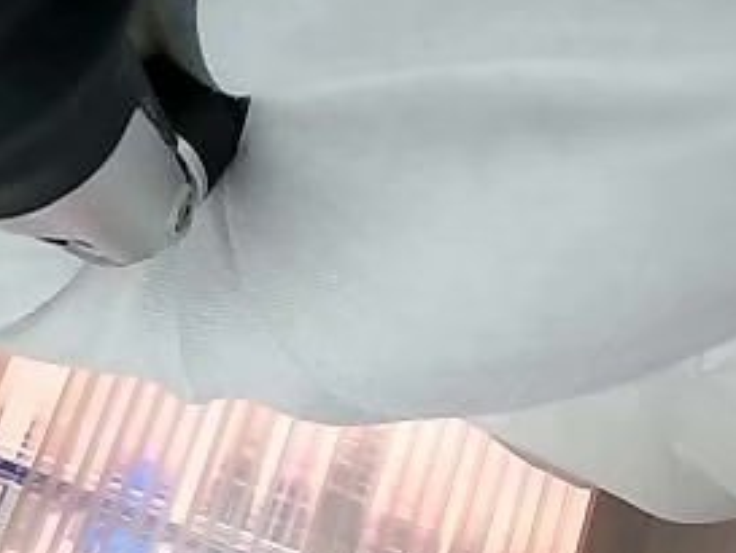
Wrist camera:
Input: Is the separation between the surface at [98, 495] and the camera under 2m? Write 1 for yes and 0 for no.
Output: 1
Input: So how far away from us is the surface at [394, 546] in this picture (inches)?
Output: 61.9in
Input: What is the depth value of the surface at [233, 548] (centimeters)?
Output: 152.1cm
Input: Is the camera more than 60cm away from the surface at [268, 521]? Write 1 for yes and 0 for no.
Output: 1
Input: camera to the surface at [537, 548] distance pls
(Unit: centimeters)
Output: 161.6cm
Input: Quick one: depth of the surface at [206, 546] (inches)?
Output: 59.6in
